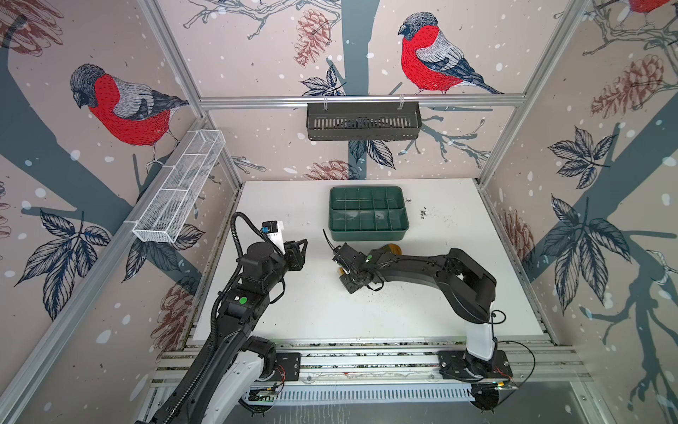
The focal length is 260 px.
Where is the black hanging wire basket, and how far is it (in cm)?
(326, 121), 95.2 cm
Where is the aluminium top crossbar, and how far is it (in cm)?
(206, 102), 93.8 cm
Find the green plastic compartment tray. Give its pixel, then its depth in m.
(357, 213), 1.088 m
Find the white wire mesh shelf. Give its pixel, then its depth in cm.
(176, 185), 78.7 cm
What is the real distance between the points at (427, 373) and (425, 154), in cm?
83.7
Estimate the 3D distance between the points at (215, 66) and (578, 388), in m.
1.469
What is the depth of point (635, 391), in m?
0.612
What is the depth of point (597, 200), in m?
0.688
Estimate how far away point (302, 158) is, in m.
1.177
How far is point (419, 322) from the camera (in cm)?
82.7
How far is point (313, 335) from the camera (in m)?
0.810
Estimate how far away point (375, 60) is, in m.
0.876
